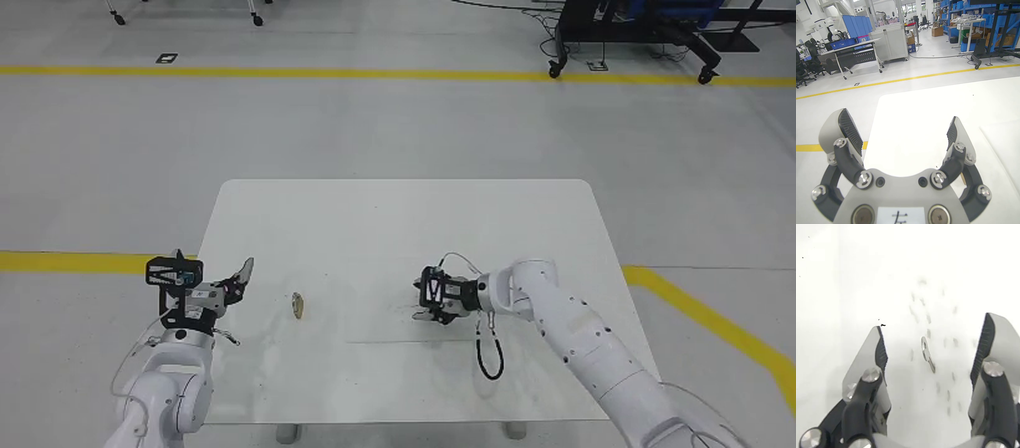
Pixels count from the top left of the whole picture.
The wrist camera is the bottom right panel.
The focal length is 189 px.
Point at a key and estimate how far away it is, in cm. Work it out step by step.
Position in the image: (928, 354)
Opposite edges: (921, 337), (932, 372)
Size in pixels = sqrt((932 - 921)**2 + (372 - 337)**2) = 37 px
True size ~ 3.1 cm
Depth = focal length * true size / size in pixels = 189 * 3.1 / 37 = 15.8 cm
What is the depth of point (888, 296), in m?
0.170
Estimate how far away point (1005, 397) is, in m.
0.075
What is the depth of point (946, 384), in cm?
15.5
